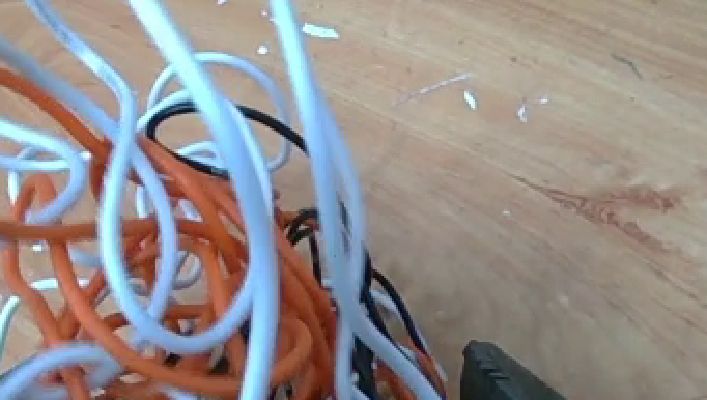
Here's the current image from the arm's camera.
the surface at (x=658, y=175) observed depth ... 16.6 centimeters.
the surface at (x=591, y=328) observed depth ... 15.9 centimeters.
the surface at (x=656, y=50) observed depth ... 17.5 centimeters.
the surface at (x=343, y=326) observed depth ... 11.3 centimeters.
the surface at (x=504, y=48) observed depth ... 18.3 centimeters.
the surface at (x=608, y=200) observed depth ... 16.6 centimeters.
